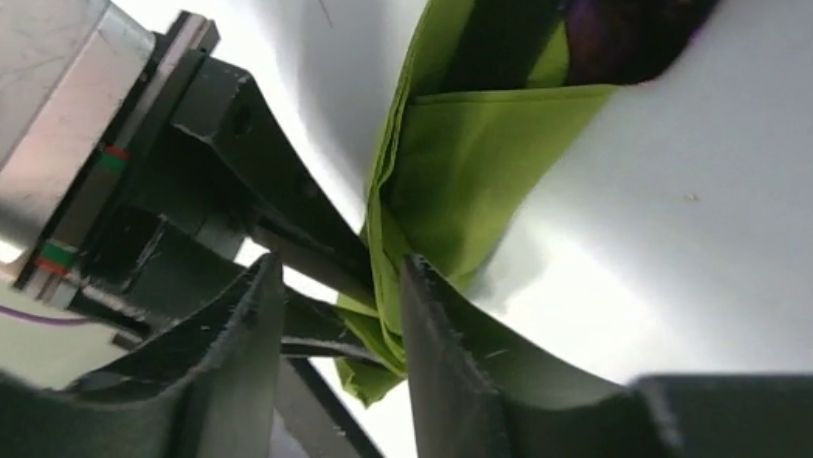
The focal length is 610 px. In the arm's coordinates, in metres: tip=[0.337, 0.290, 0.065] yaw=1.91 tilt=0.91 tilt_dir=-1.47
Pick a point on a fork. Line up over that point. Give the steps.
Fork: pixel (641, 0)
Going straight down, the gripper lands at: (456, 193)
Error right in the picture ≈ 0.032 m
Error up in the picture ≈ 0.063 m
Picture right, in the arm's axes = (cos(yaw), sin(yaw)) = (cos(1.91), sin(1.91)) = (-0.333, 0.943)
Picture up, in the arm's axes = (-sin(yaw), cos(yaw)) = (-0.943, -0.333)
Move = error right · picture right + error up · picture up = 0.032 · (-0.333, 0.943) + 0.063 · (-0.943, -0.333) = (-0.070, 0.009) m
Goal = tip + move = (0.337, 0.290) + (-0.070, 0.009) = (0.267, 0.299) m
Length of the move = √((-0.070)² + 0.009²) = 0.071 m
Already lined up (within 0.02 m)? 0.071 ≥ 0.02, so no
